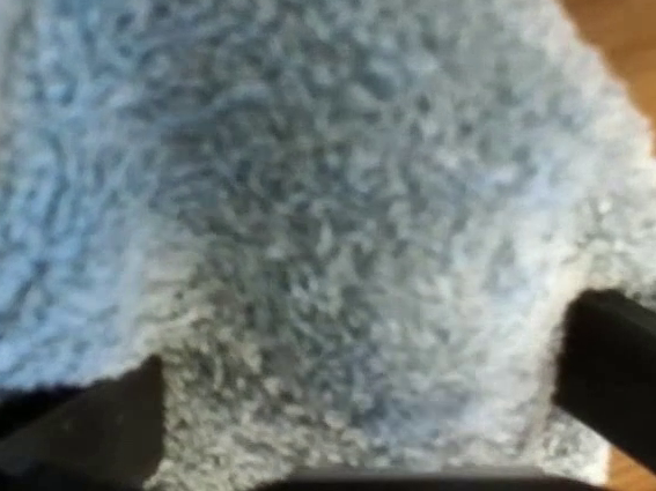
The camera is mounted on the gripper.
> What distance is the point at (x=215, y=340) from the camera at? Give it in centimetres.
12.6 centimetres
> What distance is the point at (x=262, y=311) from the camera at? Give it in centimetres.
12.3 centimetres
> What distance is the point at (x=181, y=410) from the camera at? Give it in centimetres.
13.2 centimetres
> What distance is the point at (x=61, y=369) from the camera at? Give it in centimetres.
10.9 centimetres
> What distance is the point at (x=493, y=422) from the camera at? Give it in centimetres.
13.7 centimetres
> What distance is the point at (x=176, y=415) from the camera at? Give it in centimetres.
13.3 centimetres
